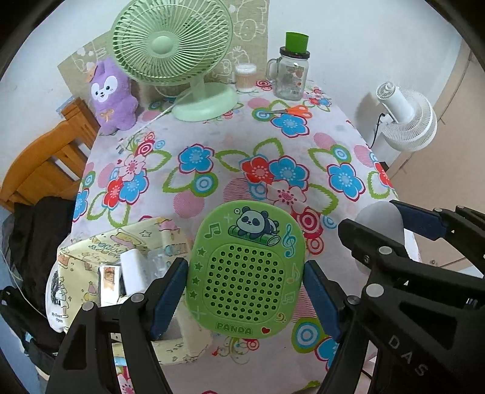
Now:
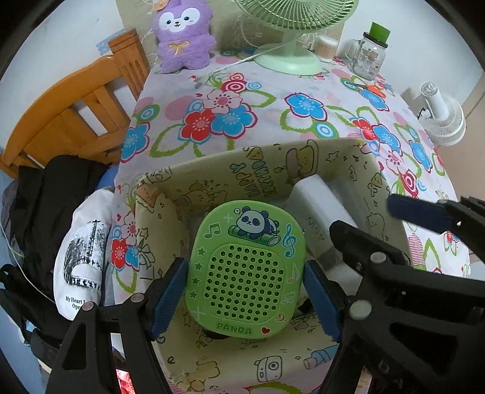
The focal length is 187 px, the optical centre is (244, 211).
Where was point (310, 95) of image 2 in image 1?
[205, 143]
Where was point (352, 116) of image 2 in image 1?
[244, 157]
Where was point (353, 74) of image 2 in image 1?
[276, 98]
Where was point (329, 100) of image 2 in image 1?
[224, 144]
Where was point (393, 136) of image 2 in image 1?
[301, 167]
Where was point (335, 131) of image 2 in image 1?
[215, 181]
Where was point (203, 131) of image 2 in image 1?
[115, 198]
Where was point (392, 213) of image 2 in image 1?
moved
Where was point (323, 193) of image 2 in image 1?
[131, 264]
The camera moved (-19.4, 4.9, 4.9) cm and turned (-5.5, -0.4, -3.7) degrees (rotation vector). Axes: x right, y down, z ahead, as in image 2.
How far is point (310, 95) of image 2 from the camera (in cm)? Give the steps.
In image 1: (205, 143)
Lens distortion: too large to triangulate
Depth ~ 29.3 cm
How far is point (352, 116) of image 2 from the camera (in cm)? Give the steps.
In image 1: (244, 157)
Lens distortion: too large to triangulate
Depth ~ 27.7 cm
